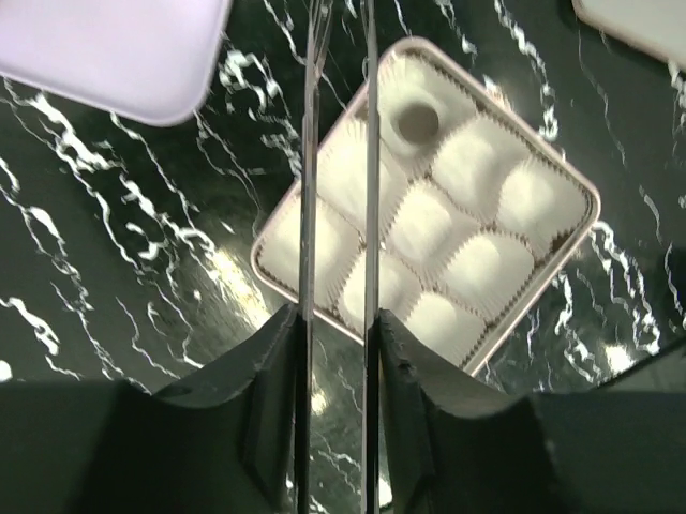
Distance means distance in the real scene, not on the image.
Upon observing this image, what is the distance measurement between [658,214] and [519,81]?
0.168 m

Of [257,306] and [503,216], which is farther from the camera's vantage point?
[257,306]

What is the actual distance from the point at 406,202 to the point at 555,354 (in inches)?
8.07

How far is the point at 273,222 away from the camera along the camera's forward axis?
0.288 metres

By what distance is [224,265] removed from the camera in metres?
0.325

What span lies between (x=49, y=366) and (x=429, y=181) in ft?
1.077

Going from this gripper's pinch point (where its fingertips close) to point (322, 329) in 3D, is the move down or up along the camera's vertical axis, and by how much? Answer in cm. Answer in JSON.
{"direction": "down", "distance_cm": 3.7}

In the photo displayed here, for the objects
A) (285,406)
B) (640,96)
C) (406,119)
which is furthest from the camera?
(640,96)

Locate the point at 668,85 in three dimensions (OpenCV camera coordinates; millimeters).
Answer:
(255, -139, 326)

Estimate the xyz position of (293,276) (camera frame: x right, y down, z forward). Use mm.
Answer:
(-36, 11, 296)

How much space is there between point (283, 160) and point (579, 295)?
274 mm

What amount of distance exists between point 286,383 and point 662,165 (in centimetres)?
38.6

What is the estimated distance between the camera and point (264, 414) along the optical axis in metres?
0.068

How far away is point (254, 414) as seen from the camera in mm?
62

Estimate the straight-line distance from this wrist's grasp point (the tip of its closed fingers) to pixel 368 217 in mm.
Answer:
151

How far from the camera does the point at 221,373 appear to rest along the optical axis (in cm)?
8.4

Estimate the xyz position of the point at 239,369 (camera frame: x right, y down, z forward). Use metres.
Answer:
(-0.022, 0.023, 0.086)

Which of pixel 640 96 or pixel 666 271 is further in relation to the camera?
pixel 666 271

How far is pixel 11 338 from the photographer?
32.2 cm

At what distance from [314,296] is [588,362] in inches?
10.33

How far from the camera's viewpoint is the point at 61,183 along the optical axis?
30.2 cm

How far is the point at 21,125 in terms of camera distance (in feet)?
0.956

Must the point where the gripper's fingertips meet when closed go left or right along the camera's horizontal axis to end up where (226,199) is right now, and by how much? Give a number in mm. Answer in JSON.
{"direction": "left", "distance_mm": 87}

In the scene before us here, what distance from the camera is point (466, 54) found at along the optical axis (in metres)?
0.308

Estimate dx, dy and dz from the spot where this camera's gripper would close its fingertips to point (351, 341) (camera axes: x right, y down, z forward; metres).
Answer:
(0.007, 0.047, 0.199)

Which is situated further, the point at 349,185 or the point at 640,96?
the point at 640,96

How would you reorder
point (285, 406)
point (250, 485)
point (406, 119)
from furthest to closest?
point (406, 119), point (285, 406), point (250, 485)
